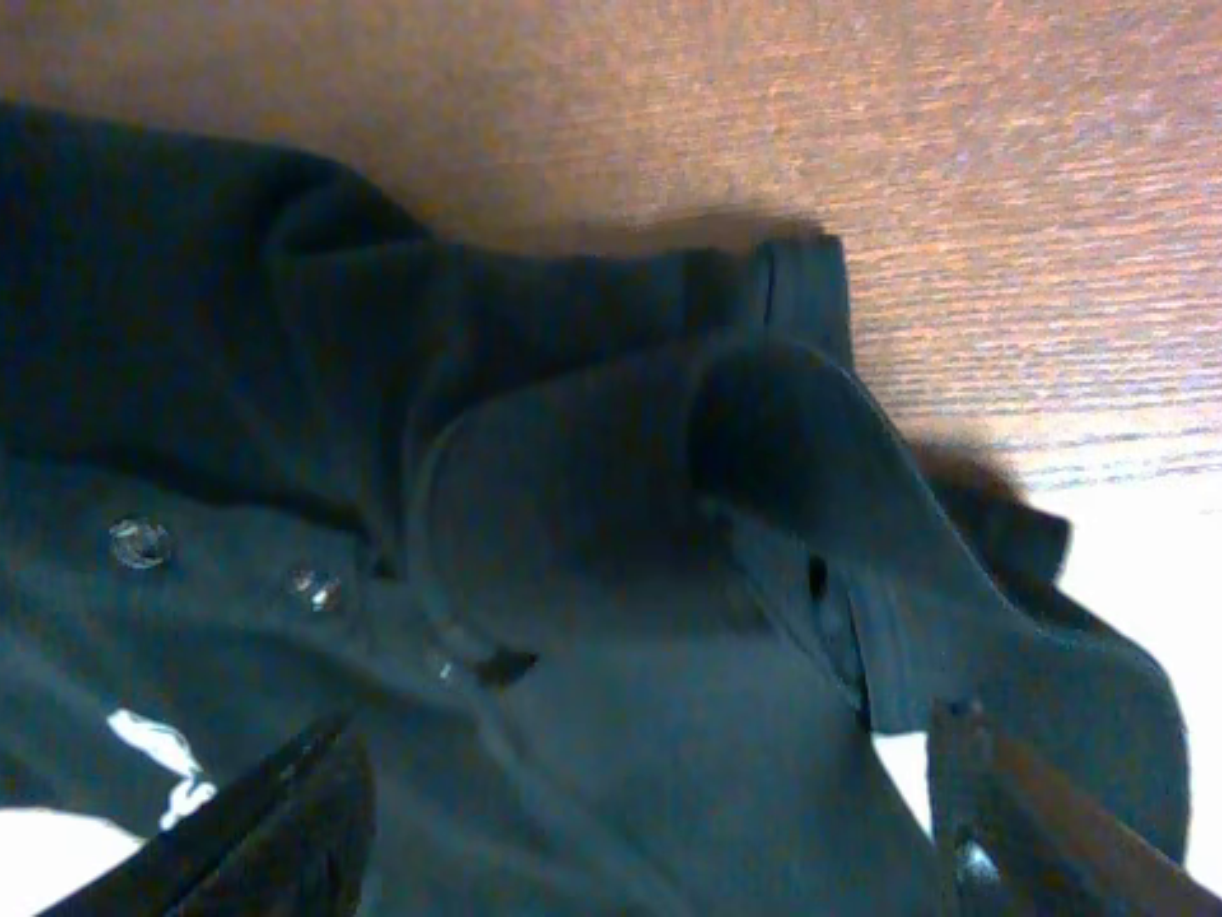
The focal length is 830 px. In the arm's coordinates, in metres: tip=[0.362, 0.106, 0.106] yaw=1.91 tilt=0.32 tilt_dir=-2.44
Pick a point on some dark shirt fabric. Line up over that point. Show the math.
Dark shirt fabric: at (556, 526)
Going straight down, the gripper lands at: (662, 584)
Offset right in the picture ≈ -0.022 m
Offset up in the picture ≈ 0.011 m
Picture right, in the arm's axes = (cos(yaw), sin(yaw)) = (cos(1.91), sin(1.91)) = (-0.333, 0.943)
Picture up, in the arm's axes = (-sin(yaw), cos(yaw)) = (-0.943, -0.333)
Move = offset right · picture right + offset up · picture up = -0.022 · (-0.333, 0.943) + 0.011 · (-0.943, -0.333) = (-0.003, -0.024) m
Goal = tip + move = (0.362, 0.106) + (-0.003, -0.024) = (0.359, 0.082) m
Length of the move = √((-0.003)² + (-0.024)²) = 0.024 m
Lined up before the move (within 0.02 m)? 0.024 ≥ 0.02, so no
